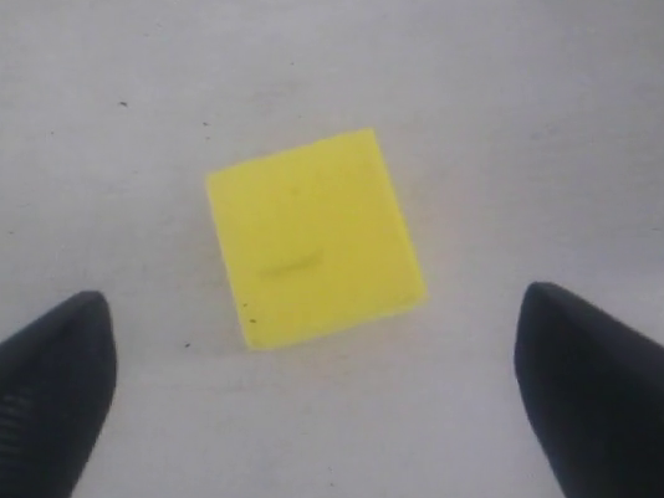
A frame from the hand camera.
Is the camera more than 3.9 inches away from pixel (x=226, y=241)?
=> yep
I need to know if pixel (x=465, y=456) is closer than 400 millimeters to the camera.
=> yep
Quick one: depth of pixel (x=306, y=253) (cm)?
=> 20.3 centimeters
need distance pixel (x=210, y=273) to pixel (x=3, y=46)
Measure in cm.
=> 16.0 centimeters
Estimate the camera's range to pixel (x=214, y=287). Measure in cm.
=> 26.0 centimeters
